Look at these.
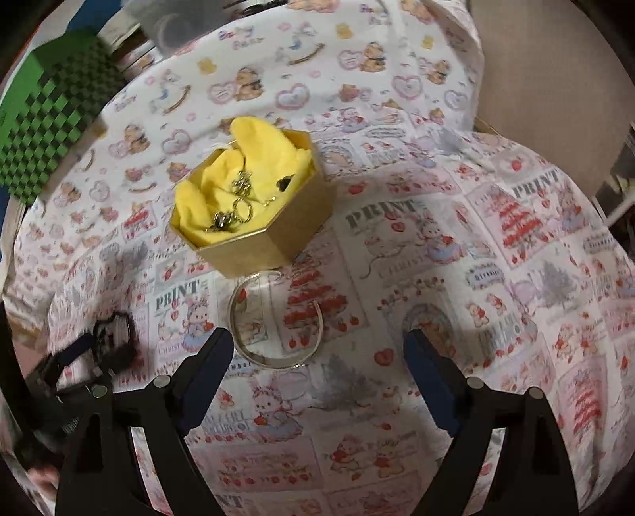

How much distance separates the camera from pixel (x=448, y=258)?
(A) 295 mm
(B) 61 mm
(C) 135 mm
C

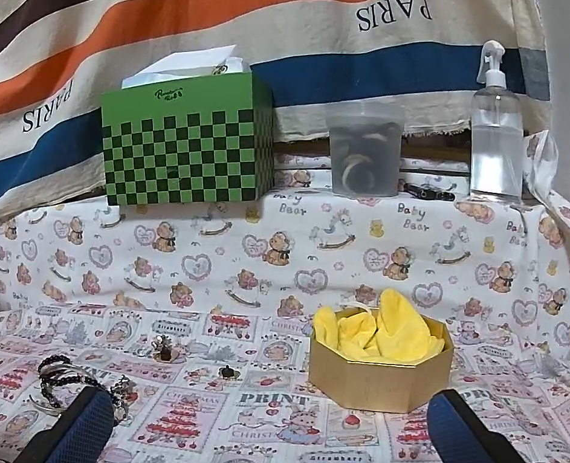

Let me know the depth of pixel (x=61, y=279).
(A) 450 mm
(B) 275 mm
A

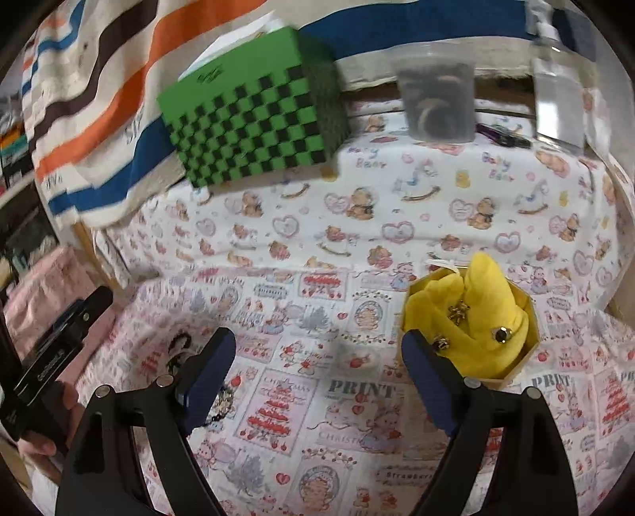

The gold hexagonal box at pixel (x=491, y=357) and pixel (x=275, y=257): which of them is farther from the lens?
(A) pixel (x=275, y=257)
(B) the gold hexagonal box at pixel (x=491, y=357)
A

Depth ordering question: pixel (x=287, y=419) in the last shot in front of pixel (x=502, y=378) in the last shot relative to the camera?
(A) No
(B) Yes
A

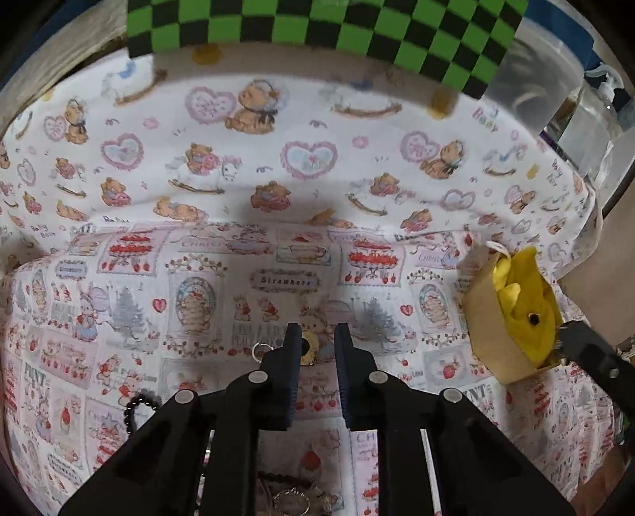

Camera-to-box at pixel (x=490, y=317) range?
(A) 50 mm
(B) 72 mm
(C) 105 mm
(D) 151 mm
D

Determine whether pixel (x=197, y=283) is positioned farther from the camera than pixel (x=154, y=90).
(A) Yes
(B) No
A

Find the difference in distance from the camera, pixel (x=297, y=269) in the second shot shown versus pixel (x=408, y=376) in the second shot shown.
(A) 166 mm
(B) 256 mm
A

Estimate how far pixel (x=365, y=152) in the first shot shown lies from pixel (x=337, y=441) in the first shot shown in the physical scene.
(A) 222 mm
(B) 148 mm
A

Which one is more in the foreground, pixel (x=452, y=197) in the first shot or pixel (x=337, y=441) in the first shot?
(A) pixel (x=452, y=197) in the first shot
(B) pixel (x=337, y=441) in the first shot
B

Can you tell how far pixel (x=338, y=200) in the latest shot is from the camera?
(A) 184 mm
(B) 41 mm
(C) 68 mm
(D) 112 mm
A

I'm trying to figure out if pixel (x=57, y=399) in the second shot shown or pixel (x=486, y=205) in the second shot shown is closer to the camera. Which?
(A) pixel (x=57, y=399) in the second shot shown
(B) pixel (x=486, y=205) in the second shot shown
A

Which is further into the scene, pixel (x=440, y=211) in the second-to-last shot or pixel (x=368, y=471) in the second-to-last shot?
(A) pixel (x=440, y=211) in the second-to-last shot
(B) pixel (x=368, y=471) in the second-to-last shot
A

